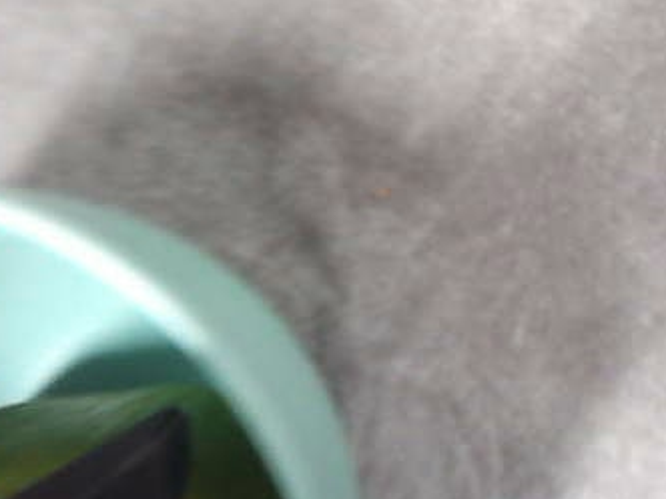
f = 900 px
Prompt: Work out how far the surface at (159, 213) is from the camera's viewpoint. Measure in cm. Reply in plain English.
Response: About 17.9 centimeters.

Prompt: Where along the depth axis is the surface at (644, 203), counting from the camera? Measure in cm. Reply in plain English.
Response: 14.9 centimeters, roughly.

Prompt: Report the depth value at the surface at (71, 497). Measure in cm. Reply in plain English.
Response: 10.2 centimeters, roughly.

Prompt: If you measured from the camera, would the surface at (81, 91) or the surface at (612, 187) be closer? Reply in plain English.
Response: The surface at (612, 187), by the look of it.

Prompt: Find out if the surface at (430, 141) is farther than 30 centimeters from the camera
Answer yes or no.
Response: No

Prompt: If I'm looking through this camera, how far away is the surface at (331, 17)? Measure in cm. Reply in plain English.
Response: I'd estimate 16.1 centimeters.

